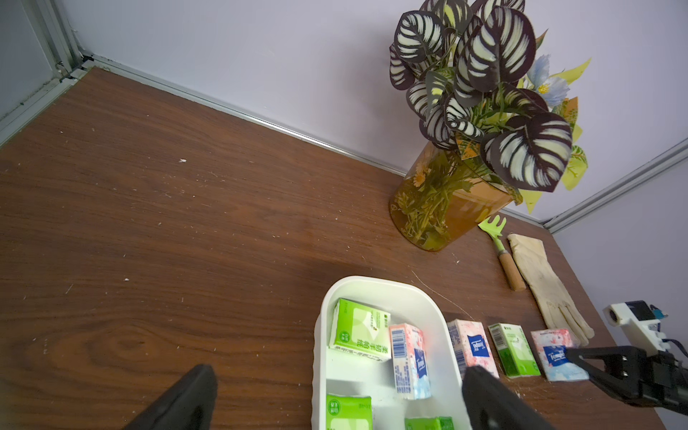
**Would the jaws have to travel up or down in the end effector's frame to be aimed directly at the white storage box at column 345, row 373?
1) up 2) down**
2

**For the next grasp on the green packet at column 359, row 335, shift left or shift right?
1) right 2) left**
1

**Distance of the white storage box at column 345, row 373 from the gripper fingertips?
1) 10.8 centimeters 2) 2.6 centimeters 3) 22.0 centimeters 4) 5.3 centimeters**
3

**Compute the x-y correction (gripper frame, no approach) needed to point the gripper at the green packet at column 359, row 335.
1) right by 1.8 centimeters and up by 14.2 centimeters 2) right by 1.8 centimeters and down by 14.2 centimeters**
2

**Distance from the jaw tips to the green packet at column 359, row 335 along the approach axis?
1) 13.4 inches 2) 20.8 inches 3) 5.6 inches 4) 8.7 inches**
3

